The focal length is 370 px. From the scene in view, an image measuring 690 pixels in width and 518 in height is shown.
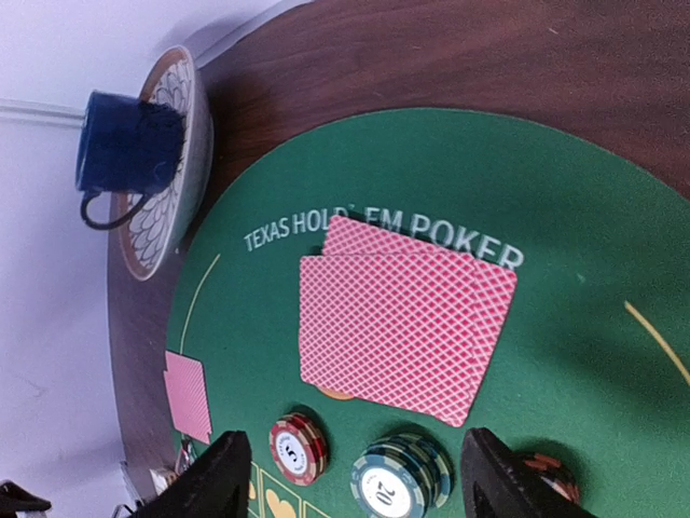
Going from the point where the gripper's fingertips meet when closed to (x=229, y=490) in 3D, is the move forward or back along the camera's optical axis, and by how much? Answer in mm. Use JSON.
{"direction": "back", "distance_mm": 20}

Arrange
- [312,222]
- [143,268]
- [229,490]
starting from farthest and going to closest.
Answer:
[143,268]
[312,222]
[229,490]

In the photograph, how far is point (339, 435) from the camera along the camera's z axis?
0.169 m

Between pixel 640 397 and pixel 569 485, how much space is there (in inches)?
1.49

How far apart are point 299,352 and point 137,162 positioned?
0.680 feet

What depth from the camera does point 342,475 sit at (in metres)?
0.168

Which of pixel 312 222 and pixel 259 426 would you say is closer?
pixel 312 222

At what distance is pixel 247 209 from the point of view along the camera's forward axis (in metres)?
0.223

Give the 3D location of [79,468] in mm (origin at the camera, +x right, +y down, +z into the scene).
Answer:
(-591, 463, 550)

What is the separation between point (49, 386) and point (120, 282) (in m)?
0.320

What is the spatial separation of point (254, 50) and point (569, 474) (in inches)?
11.86

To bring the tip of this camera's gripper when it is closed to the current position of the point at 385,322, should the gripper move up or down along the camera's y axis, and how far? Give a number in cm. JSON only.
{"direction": "up", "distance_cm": 2.7}

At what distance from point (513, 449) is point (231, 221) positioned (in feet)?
0.686

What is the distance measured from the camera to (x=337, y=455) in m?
0.170

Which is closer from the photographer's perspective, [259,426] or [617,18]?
[617,18]

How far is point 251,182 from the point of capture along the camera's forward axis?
0.220 meters

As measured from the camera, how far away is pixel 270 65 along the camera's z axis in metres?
0.217

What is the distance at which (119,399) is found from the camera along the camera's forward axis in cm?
53.9

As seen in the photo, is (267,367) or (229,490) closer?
(229,490)

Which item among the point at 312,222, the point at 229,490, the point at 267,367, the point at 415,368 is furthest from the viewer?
the point at 267,367

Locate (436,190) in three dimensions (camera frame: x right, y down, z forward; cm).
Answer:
(3.3, -2.5, 13.6)

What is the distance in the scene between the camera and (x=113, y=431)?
609 mm

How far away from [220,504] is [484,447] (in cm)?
6.4

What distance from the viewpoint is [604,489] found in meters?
0.087

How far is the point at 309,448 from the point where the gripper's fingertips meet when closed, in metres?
0.092

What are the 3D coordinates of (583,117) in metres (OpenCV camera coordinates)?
(0.078, -0.046, 0.099)

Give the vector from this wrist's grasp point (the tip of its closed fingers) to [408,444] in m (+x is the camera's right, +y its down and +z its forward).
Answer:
(0.022, 0.023, 0.044)
